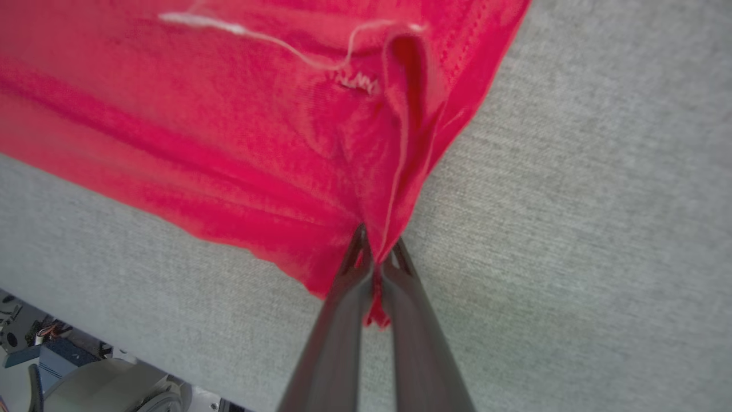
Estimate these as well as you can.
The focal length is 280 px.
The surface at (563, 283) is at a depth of 88 mm.
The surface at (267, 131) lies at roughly 90 mm from the camera.
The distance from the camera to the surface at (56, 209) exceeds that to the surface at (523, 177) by 31 mm.
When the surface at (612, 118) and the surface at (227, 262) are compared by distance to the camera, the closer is the surface at (612, 118).
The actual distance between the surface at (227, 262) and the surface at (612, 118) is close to 134 mm.
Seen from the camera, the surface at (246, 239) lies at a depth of 100 mm.
